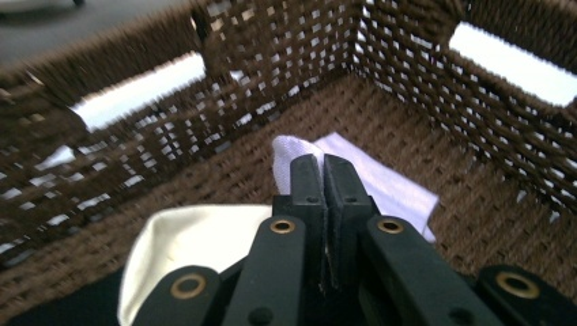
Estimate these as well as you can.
Can you measure the cream cloth at [198, 234] to the pale lavender cloth at [384, 189]?
4.8 inches.
Tell me how far into the scene the pale lavender cloth at [384, 189] sits, measured from the camera.
7.7 inches.
Depth reading at the cream cloth at [198, 234]?
7.1 inches.
Of the spot at [104, 218] and the spot at [162, 266], which sits deeper in the scene?
The spot at [104, 218].
Is the spot at [15, 186] out past 4 inches from the camera?
Yes.
From this vantage point, how far off is the spot at [162, 26]?
6.1 inches.
What is the distance between the camera and the spot at [353, 227]?
3.1 inches.
